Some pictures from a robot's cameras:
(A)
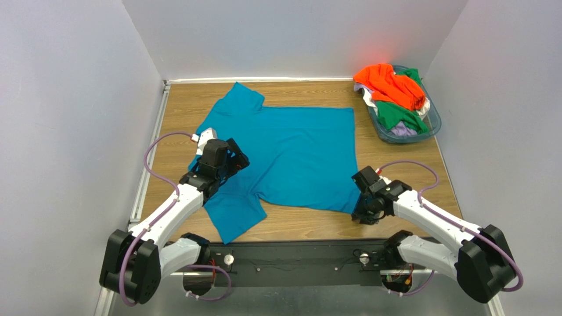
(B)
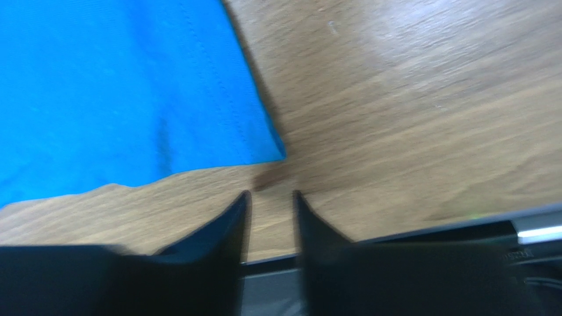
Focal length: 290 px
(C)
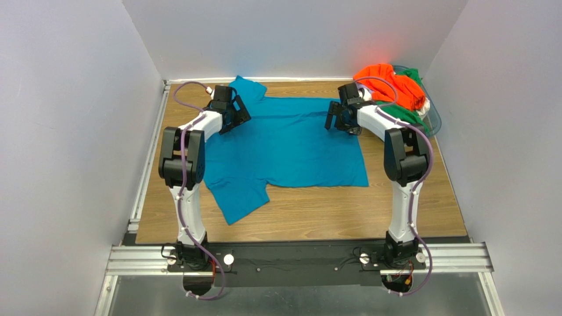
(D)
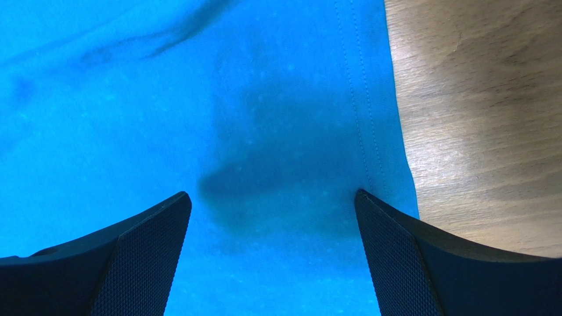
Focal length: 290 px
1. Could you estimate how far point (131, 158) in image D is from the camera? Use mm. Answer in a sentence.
Along the camera's viewing axis, point (131, 158) in image D is 161 mm out.
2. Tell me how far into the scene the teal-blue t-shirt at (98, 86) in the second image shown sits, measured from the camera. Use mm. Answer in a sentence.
The distance from the camera to the teal-blue t-shirt at (98, 86) in the second image shown comes out to 128 mm.
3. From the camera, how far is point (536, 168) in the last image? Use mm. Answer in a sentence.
The distance from the camera to point (536, 168) in the last image is 136 mm.
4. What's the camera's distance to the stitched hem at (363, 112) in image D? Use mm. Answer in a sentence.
The depth at the stitched hem at (363, 112) in image D is 137 mm.
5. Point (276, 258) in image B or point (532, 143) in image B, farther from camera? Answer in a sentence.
Of point (276, 258) in image B and point (532, 143) in image B, the one sitting further away is point (276, 258) in image B.
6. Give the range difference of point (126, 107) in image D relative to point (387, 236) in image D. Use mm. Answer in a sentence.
Taking point (387, 236) in image D as the reference, point (126, 107) in image D is farther away by 47 mm.
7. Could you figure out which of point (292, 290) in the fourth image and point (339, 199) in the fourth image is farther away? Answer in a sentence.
When point (292, 290) in the fourth image and point (339, 199) in the fourth image are compared by camera distance, the farther is point (292, 290) in the fourth image.
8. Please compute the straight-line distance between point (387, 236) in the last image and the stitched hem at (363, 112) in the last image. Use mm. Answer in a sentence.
The straight-line distance between point (387, 236) in the last image and the stitched hem at (363, 112) in the last image is 60 mm.
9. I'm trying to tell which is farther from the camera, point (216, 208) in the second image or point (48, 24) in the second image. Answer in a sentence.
Ranking point (216, 208) in the second image and point (48, 24) in the second image by depth, the farther comes out as point (216, 208) in the second image.
